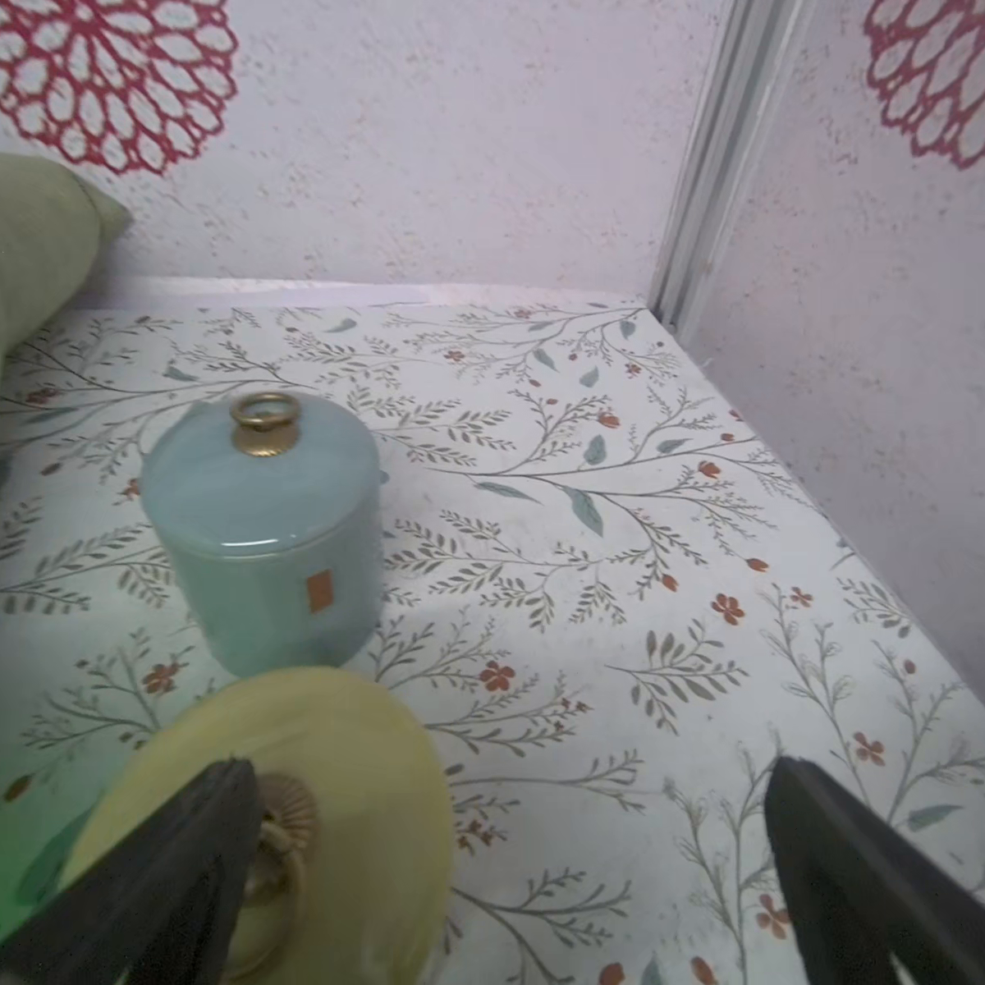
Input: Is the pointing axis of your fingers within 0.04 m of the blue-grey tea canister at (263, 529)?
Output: No.
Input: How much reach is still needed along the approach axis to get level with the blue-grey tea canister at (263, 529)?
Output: 93 mm ahead.
